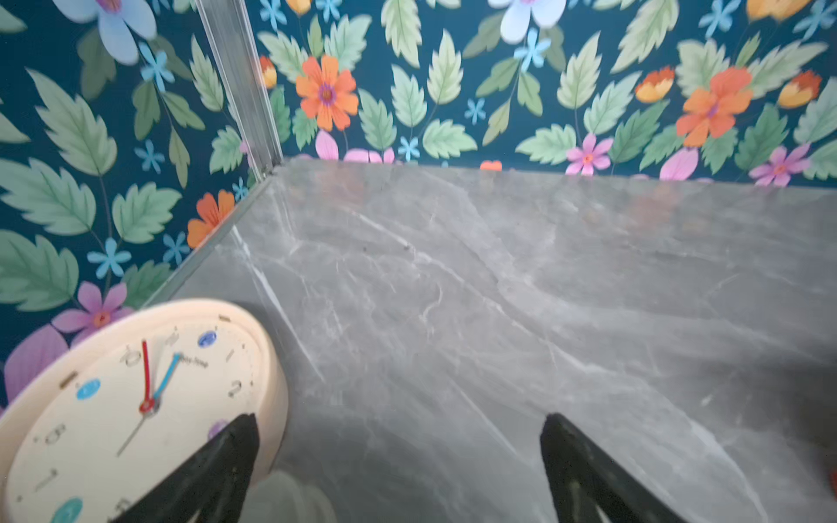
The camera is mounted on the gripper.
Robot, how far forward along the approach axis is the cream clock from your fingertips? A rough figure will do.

5 centimeters

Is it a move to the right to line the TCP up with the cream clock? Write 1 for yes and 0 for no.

0

